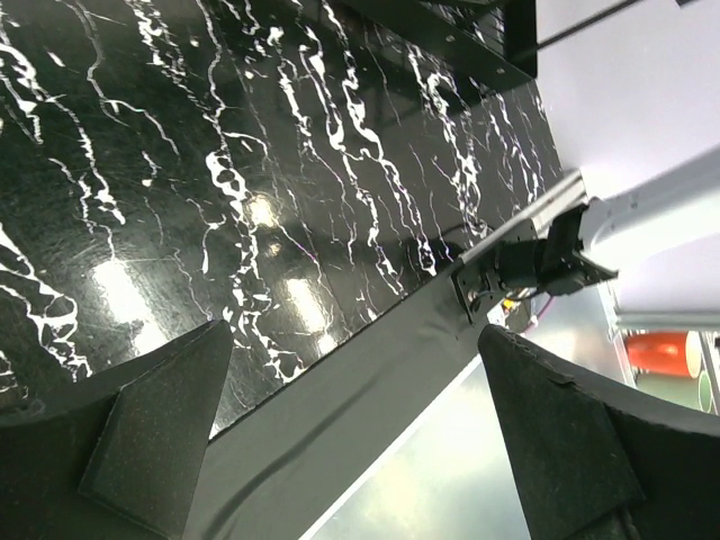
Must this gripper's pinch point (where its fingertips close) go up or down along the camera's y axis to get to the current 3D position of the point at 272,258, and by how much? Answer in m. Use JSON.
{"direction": "up", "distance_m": 0.033}

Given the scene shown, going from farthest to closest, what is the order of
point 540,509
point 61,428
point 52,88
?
point 52,88 → point 540,509 → point 61,428

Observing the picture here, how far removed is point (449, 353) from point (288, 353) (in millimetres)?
211

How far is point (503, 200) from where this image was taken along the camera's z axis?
0.61m

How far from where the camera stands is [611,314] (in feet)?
2.64

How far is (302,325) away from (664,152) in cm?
62.6

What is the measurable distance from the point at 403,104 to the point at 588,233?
0.808 ft

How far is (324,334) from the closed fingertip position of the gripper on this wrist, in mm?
267

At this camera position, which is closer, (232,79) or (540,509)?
(540,509)

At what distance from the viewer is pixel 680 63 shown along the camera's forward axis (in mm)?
602

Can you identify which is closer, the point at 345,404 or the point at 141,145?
the point at 141,145

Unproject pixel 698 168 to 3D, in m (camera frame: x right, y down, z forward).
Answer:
(0.272, -0.086, 0.350)

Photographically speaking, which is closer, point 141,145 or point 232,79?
point 141,145

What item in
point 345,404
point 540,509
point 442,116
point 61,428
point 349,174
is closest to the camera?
point 61,428

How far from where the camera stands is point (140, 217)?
31.9cm

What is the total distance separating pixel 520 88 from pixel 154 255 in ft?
1.94

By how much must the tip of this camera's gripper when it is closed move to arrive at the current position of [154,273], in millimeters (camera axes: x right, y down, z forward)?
(-151, -19, 173)

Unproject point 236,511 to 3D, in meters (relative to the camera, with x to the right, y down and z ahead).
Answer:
(-0.099, 0.188, 0.344)

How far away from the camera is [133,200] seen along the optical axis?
12.47 inches

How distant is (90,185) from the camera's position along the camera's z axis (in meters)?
0.30

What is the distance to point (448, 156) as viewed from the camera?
545 millimetres

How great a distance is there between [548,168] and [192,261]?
58.5 cm

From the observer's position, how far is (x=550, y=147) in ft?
2.33

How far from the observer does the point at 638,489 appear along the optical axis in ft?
0.22

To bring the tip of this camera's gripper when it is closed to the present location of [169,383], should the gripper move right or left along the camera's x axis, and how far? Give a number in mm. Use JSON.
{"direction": "left", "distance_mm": 43}

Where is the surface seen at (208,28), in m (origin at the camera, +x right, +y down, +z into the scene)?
(-0.128, -0.205, 0.362)

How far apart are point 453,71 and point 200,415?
1.847 feet
